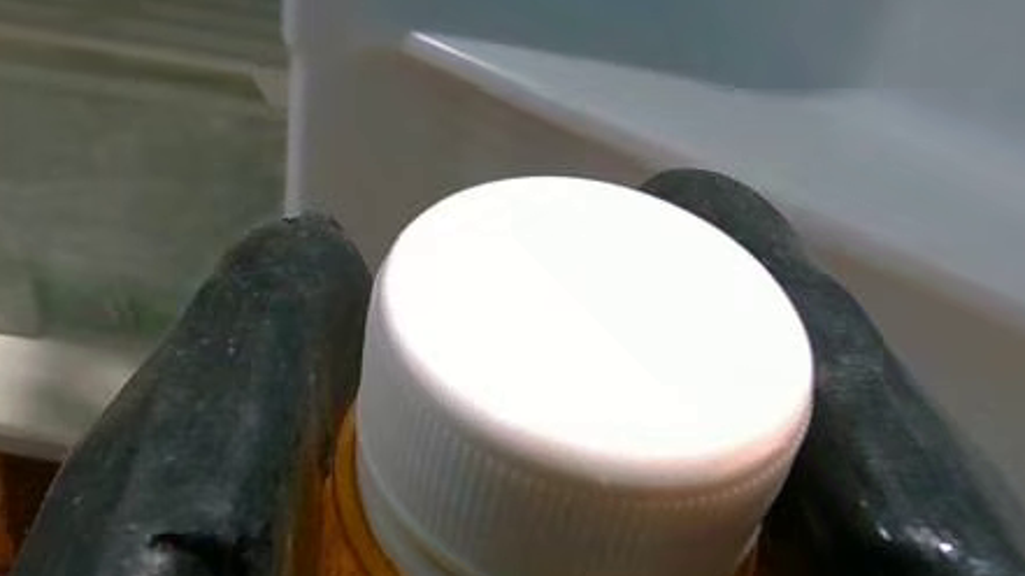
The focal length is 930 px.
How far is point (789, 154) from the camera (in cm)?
23.6
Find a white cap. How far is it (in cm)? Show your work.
Position in the image: (589, 384)
Opposite edges: (368, 328), (769, 500)
Size in pixels = √((769 - 368)² + (500 - 328)²) = 436 px
True size ≈ 2.8 cm
Distance = focal length × true size / size in pixels = 930 × 2.8 / 436 = 6.0 cm
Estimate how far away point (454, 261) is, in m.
0.066
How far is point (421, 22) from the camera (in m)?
0.293
